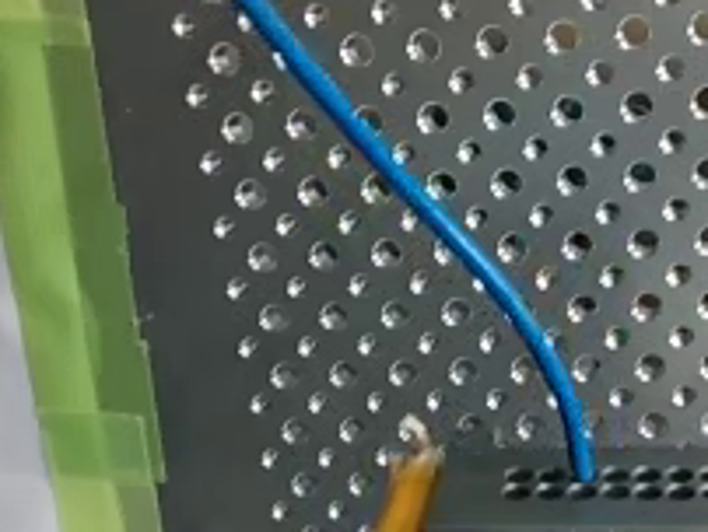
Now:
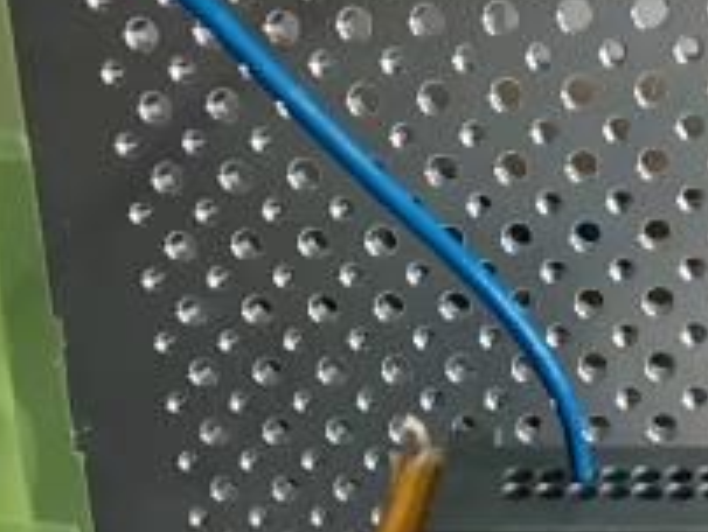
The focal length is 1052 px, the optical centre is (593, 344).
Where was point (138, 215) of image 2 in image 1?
[196, 100]
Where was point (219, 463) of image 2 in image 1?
[278, 350]
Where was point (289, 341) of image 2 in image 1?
[344, 226]
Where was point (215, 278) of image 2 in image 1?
[272, 163]
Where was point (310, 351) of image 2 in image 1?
[365, 235]
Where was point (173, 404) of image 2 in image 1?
[233, 291]
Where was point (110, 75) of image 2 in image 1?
out of view
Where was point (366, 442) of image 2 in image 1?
[421, 327]
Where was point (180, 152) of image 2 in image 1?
[237, 34]
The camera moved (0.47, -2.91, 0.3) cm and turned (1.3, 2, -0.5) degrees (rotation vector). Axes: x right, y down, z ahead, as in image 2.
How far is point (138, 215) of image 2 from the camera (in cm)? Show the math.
Match in image 1: (196, 100)
Lens distortion: small
With the camera's turn undone = (196, 100) rotated by (-1.3, -2, 0.5) degrees = (158, 118)
Disparity in y = 118 − 215 = -97 px
Pixels from centre = 118 − 344 = -226 px
Depth = (focal length × move down − pixels from centre × move ahead) ÷ disparity = (1052 × (-2.91) − (-226) × 0.3) ÷ (-97) = (-3061.32 − (-67.8)) ÷ (-97) = -2993.52 ÷ (-97) = 30.9 cm
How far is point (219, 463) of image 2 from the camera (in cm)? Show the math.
Match in image 1: (278, 350)
Lens distortion: small
With the camera's turn undone = (278, 350) rotated by (-1.3, -2, 0.5) degrees = (237, 371)
Disparity in y = 371 − 463 = -92 px
Pixels from centre = 371 − 344 = 27 px
Depth = (focal length × move down − pixels from centre × move ahead) ÷ disparity = (1052 × (-2.91) − 27 × 0.3) ÷ (-92) = (-3061.32 − 8.1) ÷ (-92) = -3069.42 ÷ (-92) = 33.4 cm
